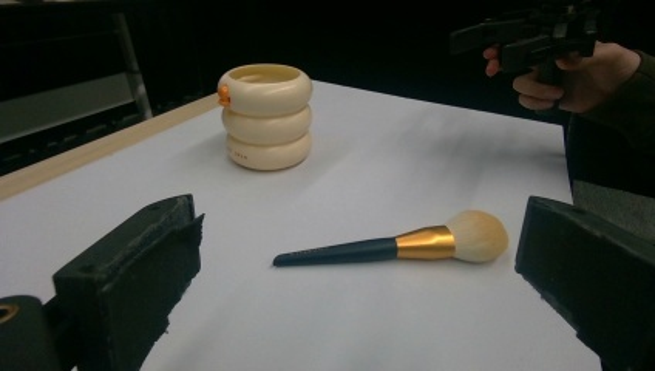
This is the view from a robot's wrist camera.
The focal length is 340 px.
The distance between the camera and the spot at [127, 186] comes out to 13.8 inches.
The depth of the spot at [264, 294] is 9.7 inches.
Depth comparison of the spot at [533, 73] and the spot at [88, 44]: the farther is the spot at [88, 44].
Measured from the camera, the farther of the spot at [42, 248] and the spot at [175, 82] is the spot at [175, 82].
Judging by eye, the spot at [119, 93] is 67.7 inches from the camera.
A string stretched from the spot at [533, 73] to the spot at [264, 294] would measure 14.5 inches.
